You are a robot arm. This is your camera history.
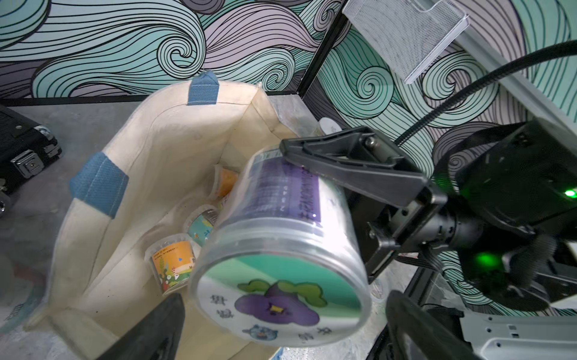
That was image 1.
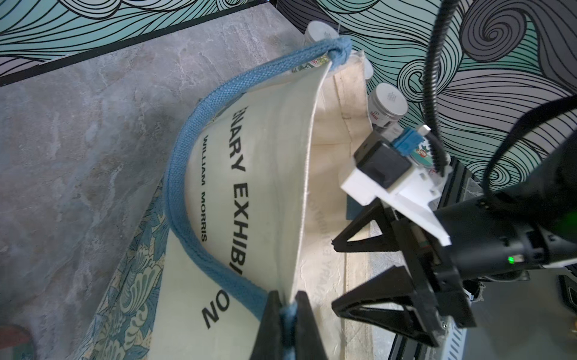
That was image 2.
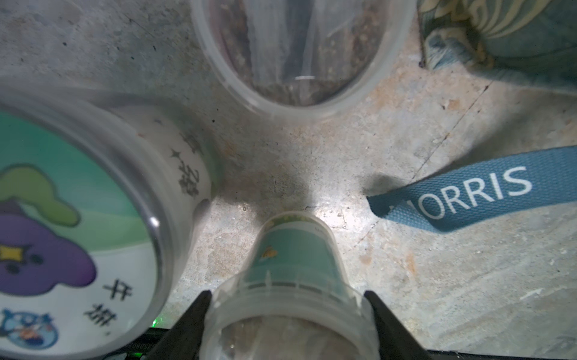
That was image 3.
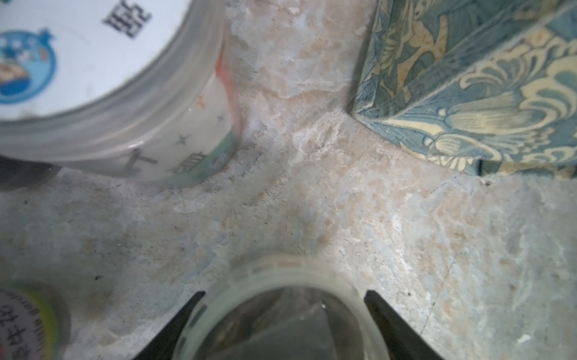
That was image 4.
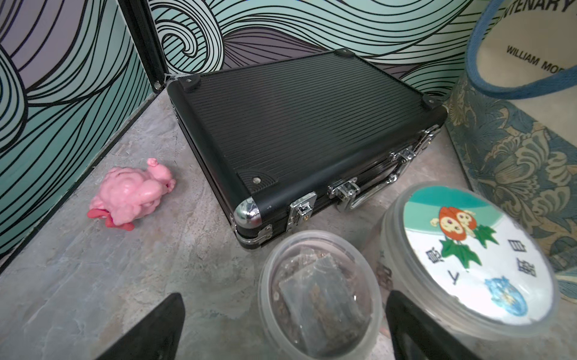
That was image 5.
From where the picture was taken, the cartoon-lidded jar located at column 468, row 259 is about 10.4 centimetres away.
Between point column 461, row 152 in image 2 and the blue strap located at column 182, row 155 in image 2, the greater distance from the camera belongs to point column 461, row 152 in image 2.
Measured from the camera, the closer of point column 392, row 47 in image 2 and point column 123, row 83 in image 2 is point column 123, row 83 in image 2.
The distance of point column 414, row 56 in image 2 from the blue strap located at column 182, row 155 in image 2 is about 62.5 centimetres.
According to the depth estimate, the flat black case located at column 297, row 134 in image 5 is 19.2 centimetres from the camera.
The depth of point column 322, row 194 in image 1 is 10.7 centimetres.
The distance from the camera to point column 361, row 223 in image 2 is 23.0 centimetres.
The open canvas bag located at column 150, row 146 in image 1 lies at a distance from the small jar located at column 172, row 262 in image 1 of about 18.0 centimetres.
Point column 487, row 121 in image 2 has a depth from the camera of 51.3 centimetres.
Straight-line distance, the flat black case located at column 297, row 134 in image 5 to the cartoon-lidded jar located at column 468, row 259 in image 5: 14.5 centimetres.
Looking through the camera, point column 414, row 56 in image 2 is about 52.7 centimetres away.
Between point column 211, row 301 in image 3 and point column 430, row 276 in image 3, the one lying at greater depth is point column 430, row 276 in image 3.
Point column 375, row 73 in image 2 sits 60.5 centimetres from the camera.
